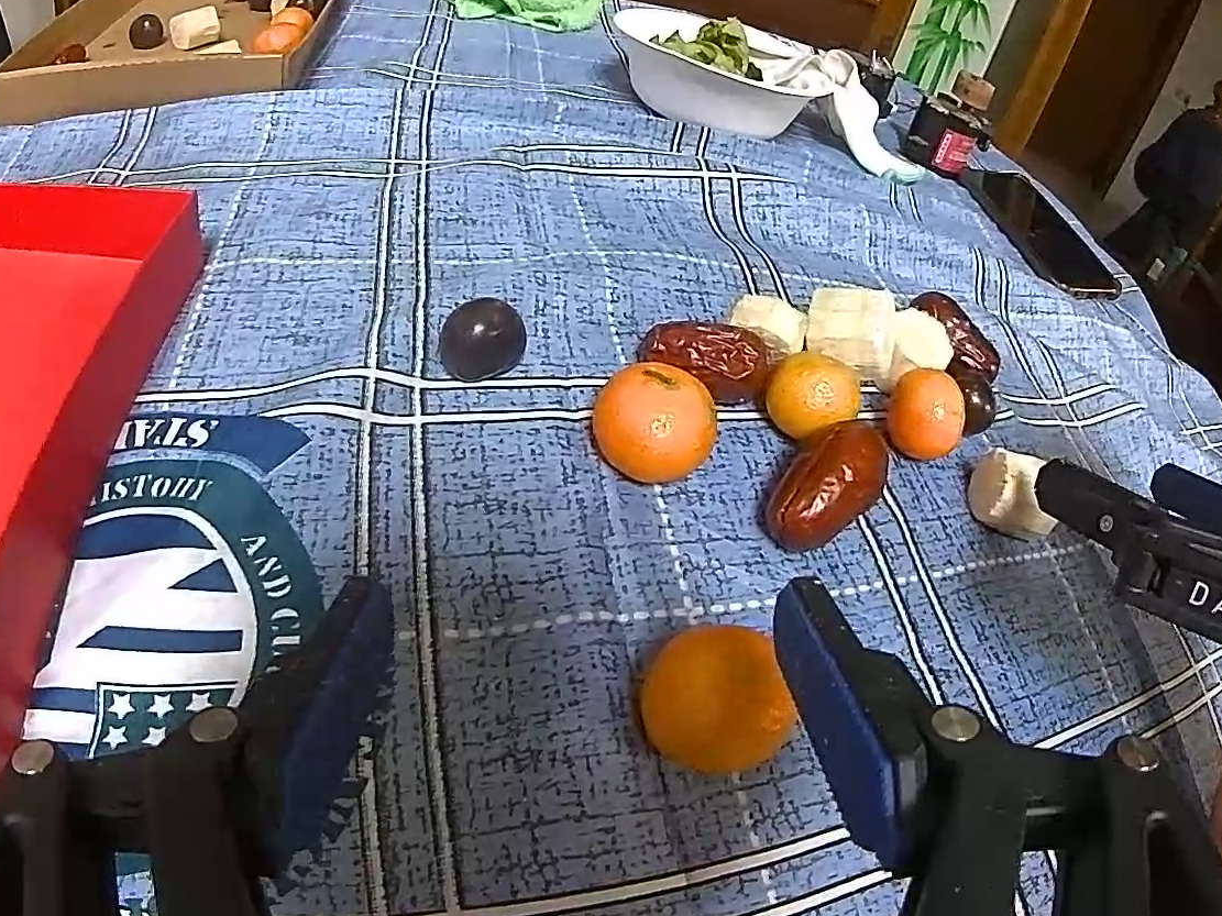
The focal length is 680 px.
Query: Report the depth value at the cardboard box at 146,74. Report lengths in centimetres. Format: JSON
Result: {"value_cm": 27.8}
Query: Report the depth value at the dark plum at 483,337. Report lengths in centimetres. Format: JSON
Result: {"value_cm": 20.8}
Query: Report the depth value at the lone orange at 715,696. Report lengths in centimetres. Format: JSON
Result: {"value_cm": 13.4}
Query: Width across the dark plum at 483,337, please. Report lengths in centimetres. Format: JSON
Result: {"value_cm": 2.8}
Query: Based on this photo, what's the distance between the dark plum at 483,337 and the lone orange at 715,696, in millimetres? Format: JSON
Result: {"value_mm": 127}
